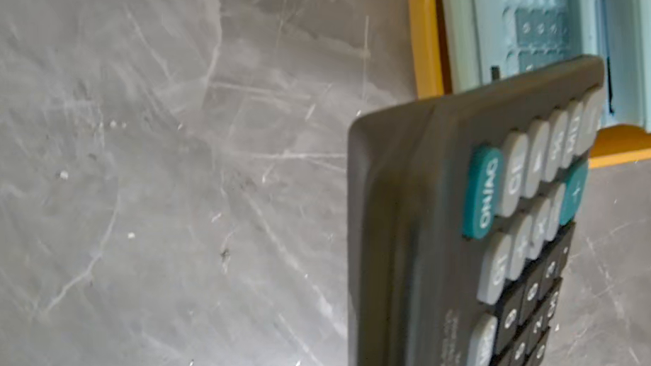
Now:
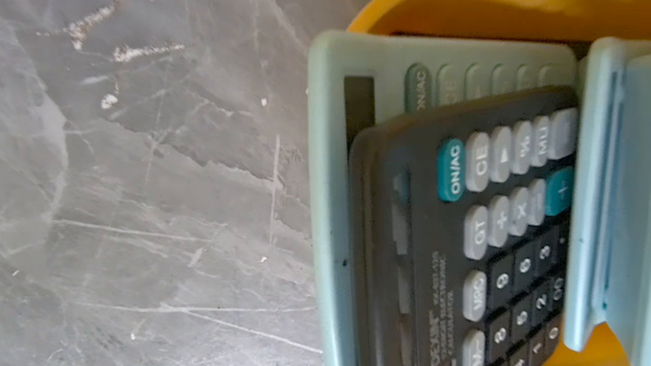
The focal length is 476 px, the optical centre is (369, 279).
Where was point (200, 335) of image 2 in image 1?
[313, 177]
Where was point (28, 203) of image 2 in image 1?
[192, 69]
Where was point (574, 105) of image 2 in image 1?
out of view
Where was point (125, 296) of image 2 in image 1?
[258, 144]
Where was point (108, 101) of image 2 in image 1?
out of view
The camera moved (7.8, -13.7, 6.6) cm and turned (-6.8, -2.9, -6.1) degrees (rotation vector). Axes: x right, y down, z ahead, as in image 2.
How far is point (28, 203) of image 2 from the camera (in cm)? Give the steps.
Match in image 1: (192, 69)
Lens distortion: small, but non-square pixels can throw off triangulation
Depth by eye: about 22.2 cm
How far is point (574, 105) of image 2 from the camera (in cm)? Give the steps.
Match in image 1: out of view, so can't triangulate
Depth by eye: about 19.3 cm
